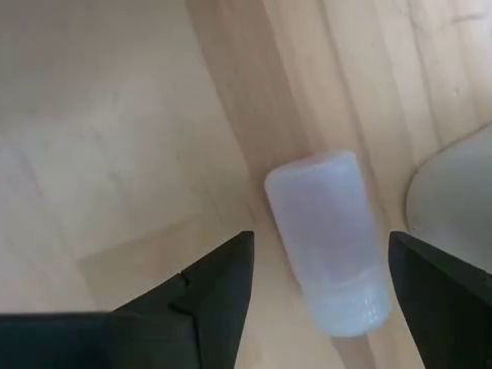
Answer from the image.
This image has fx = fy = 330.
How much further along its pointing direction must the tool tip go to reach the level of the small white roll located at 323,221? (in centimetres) 1.0 cm forward.
